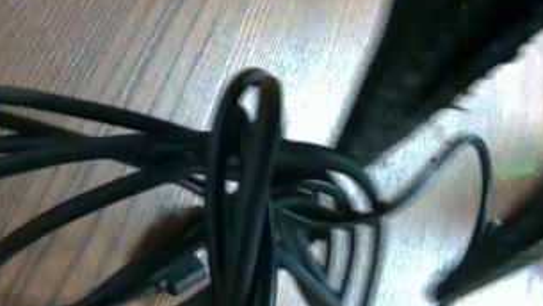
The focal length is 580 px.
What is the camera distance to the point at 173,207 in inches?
9.13

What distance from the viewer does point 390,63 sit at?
11.7 cm

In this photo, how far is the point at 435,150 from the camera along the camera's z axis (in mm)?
354

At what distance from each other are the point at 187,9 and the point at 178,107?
0.048 meters

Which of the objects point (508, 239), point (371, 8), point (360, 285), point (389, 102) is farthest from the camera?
point (371, 8)

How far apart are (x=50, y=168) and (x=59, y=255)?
0.104ft

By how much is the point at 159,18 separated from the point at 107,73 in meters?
0.039

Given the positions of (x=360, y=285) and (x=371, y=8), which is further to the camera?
(x=371, y=8)

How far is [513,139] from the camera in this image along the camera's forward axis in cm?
41.7

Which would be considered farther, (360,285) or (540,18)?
(360,285)

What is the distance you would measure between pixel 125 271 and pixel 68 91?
0.237 feet

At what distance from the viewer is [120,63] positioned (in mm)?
235

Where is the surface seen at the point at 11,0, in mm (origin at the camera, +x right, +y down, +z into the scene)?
(-97, -56, 213)

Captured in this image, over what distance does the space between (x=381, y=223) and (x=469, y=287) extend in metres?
0.197

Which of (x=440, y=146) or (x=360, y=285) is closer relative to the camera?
(x=360, y=285)

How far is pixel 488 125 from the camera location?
401 millimetres

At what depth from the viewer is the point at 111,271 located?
8.22 inches

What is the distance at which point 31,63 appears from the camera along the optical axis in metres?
0.211

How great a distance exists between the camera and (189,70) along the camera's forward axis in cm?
25.5

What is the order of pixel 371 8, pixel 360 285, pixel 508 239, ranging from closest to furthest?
pixel 508 239 < pixel 360 285 < pixel 371 8

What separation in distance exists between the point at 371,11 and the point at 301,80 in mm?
82

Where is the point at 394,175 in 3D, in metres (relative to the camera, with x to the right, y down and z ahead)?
(0.068, 0.013, 0.325)

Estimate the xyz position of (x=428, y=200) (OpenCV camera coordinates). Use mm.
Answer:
(90, 28, 338)
